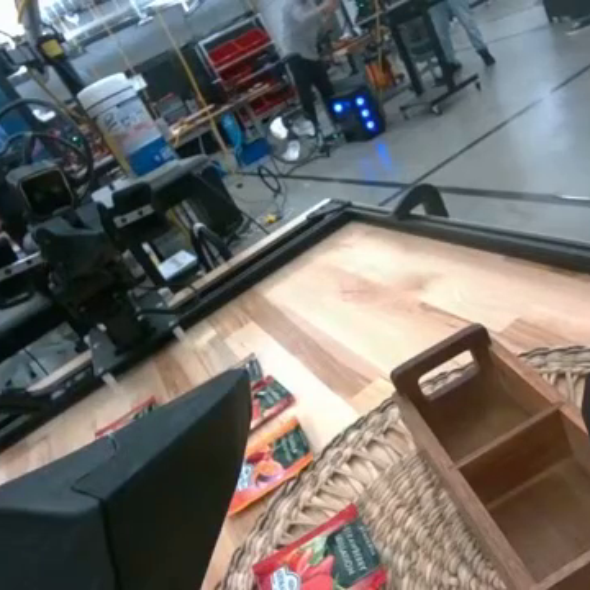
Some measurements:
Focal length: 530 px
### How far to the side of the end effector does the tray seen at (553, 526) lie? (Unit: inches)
3.3 in right.

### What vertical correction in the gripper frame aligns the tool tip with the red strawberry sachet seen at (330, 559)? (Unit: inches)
8.2 in down.

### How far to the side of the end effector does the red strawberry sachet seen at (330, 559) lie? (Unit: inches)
1.3 in left.

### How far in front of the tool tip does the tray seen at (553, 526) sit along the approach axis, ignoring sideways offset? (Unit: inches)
About 4.6 in.

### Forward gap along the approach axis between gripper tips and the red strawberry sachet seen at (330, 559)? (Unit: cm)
About 15.2 cm.

